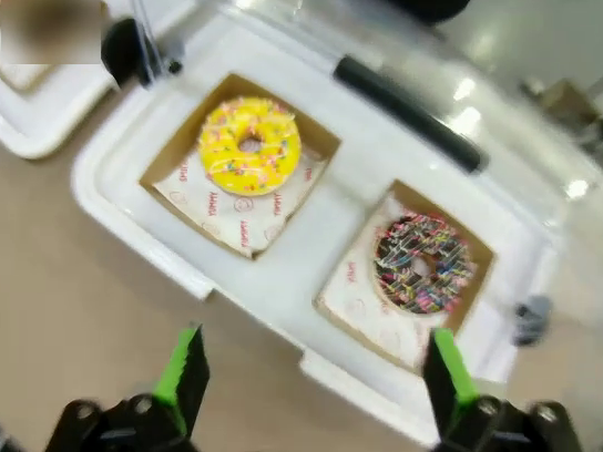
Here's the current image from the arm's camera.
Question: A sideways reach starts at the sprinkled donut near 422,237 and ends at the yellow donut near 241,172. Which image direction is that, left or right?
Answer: left

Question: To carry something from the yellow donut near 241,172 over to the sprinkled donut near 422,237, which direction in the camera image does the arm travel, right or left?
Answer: right

